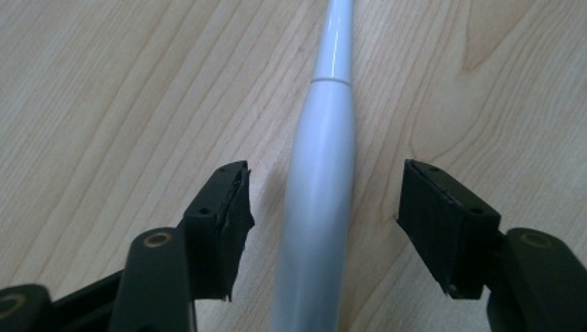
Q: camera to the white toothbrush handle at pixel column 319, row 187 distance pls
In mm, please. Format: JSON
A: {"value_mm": 103}
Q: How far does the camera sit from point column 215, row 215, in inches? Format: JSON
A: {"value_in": 2.7}
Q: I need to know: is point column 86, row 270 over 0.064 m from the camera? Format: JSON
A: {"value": true}
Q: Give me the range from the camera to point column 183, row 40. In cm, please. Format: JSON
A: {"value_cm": 13.5}
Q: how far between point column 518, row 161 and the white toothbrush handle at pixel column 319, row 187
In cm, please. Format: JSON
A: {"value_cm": 8.1}
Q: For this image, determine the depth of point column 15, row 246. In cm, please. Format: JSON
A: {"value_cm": 13.9}
